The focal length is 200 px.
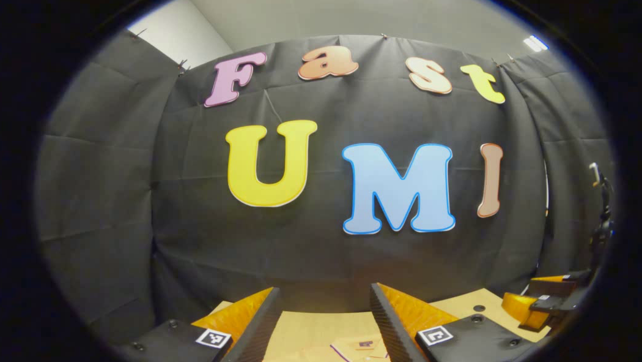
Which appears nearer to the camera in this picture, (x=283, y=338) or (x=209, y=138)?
(x=283, y=338)

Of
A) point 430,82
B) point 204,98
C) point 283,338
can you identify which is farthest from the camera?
point 204,98

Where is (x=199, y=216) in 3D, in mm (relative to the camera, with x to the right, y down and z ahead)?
(-477, 144, 644)

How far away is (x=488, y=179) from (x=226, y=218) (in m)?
0.907

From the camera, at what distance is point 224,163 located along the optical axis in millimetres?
665

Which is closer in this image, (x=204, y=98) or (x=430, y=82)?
(x=430, y=82)

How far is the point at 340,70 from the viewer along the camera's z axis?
642mm

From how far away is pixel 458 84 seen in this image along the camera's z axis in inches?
20.07

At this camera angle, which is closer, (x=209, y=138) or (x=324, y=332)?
(x=324, y=332)

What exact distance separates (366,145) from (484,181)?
1.393 ft

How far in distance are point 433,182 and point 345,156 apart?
0.299 meters

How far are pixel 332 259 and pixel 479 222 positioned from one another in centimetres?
53.1

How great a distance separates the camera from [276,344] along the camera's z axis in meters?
0.384

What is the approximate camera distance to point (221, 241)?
24.56 inches

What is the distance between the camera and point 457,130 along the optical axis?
1.687 ft

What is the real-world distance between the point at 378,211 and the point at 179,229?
792 mm

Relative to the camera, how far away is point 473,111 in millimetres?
483

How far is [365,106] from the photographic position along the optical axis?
611 millimetres

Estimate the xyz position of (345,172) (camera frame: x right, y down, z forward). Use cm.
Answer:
(7.7, -3.2, 62.4)

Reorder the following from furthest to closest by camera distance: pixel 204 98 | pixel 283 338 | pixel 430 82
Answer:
pixel 204 98, pixel 430 82, pixel 283 338

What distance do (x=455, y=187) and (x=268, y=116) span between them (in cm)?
69.5

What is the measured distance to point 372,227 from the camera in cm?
58.5

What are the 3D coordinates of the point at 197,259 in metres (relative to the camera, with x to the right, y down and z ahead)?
(-0.514, 0.348, 0.624)
